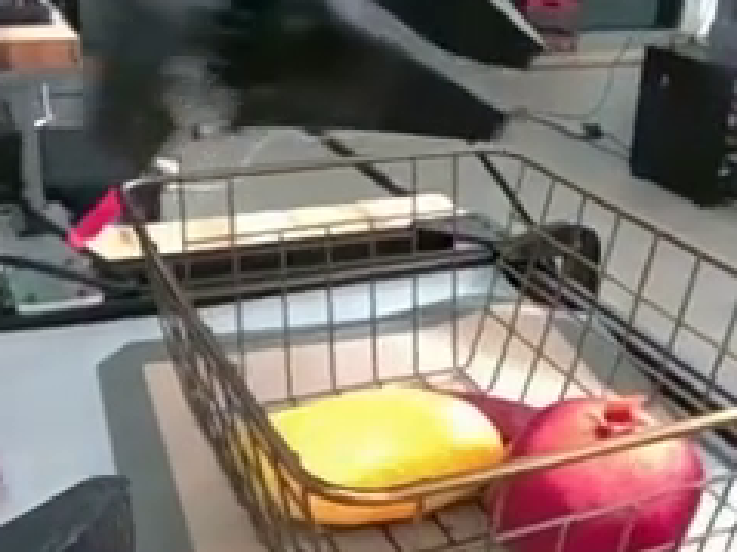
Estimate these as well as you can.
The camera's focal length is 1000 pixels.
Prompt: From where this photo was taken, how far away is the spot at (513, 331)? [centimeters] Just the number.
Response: 61.6

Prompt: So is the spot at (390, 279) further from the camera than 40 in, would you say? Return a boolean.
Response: False

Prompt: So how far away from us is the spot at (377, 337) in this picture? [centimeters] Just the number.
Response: 60.7

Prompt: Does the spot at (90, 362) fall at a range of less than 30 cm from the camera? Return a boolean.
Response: False

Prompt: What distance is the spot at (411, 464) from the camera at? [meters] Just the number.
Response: 0.392

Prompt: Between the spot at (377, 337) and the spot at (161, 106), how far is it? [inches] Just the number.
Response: 14.7

